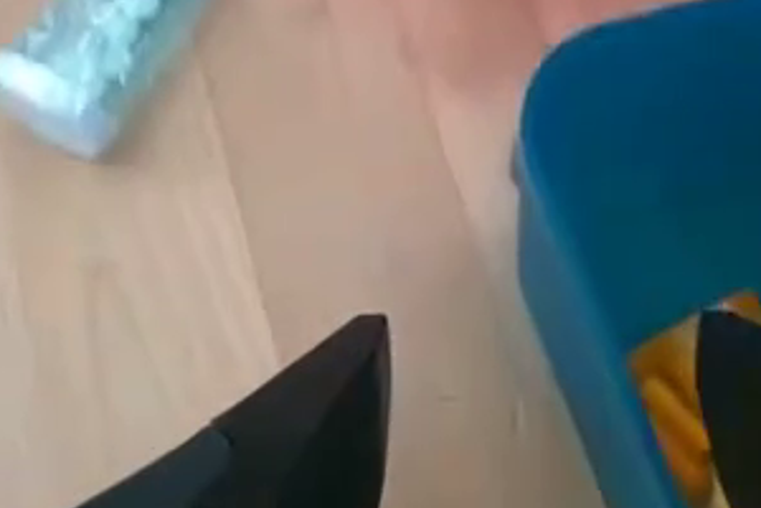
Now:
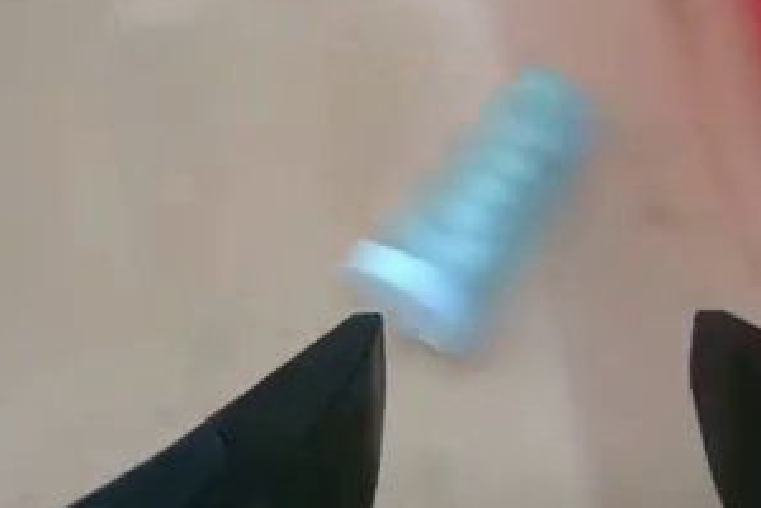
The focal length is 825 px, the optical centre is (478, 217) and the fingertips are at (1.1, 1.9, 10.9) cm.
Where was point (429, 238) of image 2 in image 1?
[70, 51]
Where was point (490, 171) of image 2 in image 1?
out of view
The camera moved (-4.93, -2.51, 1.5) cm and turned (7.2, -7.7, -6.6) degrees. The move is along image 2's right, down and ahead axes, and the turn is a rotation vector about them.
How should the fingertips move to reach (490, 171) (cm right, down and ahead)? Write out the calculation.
In image 1: out of view, so can't triangulate
Depth ≈ 17.2 cm
Right of the camera = (x - centre x) * depth / focal length = (490 - 478) * 17.2 / 825 = 0.3 cm
Down from the camera = (y - centre y) * depth / focal length = (171 - 217) * 17.2 / 825 = -1.0 cm
Offset = (right, down, depth) - fingertips = (0.3, -1.0, 17.2) - (1.1, 1.9, 10.9) = (-0.8, -2.9, 6.3) cm
If I closed now, would that point be between the fingertips? no
